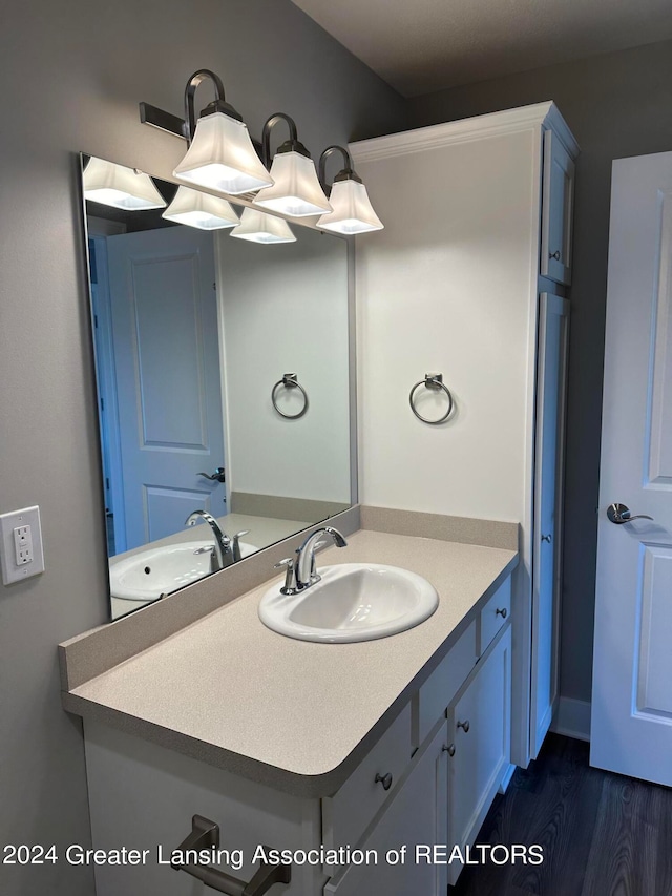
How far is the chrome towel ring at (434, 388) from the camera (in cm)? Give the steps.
Endpoints: (432, 373), (432, 426)
Real size ≈ 17.3 cm
Apparent size = 426 − 373 = 53 px
Focal length ≈ 660 px
Depth = focal length × real size ÷ apparent size = 660 × 17.3 ÷ 53 = 215.4 cm
